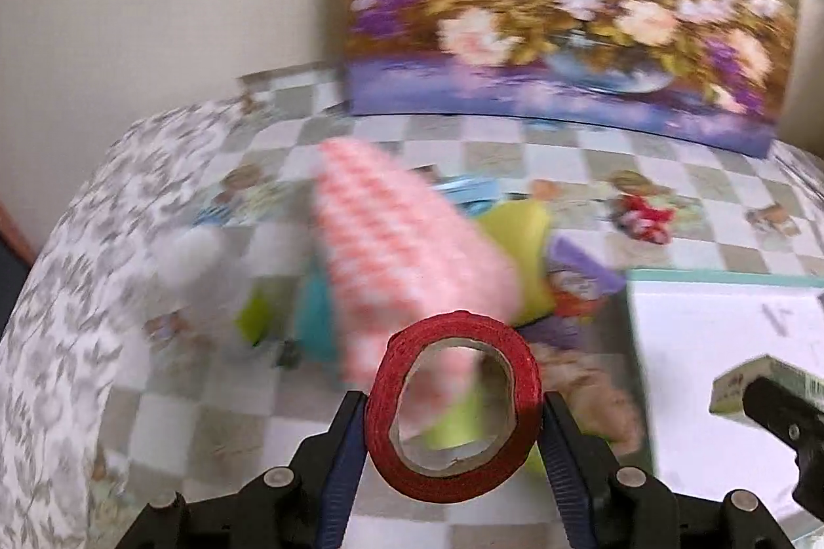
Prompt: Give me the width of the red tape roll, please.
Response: roughly 0.050 m

